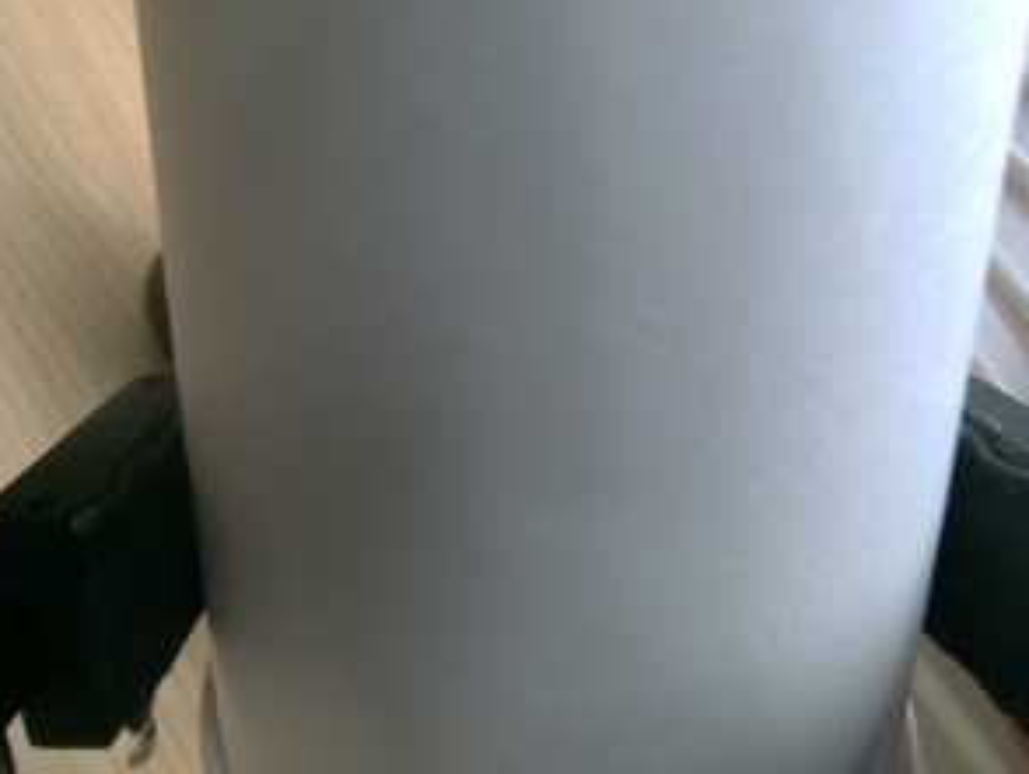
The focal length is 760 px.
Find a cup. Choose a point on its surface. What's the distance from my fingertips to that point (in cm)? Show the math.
Where the fingertips would meet: at (540, 411), depth ≈ 11.2 cm
Cup: at (582, 285), depth ≈ 4.7 cm
Forward = object depth - fingertip depth = 4.7 - 11.2 = -6.5 cm
Right of the fingertips ≈ -0.3 cm
Down from the fingertips ≈ -1.3 cm
Total distance = √(forward² + right² + down²) = √((-6.5)² + (-0.3)² + (-1.3)²) = 6.6 cm
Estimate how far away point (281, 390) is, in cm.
5.5
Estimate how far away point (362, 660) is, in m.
0.060
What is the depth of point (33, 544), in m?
0.060
